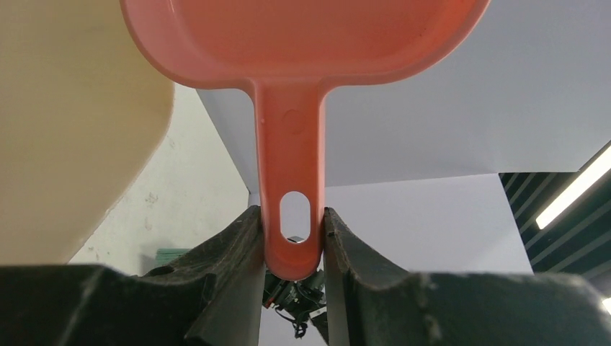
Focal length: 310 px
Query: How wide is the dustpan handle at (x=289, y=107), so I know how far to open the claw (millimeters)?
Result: ~25mm
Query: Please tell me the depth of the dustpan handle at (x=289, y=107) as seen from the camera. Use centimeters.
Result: ~11.3cm
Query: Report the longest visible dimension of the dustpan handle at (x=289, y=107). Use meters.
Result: ~0.078m
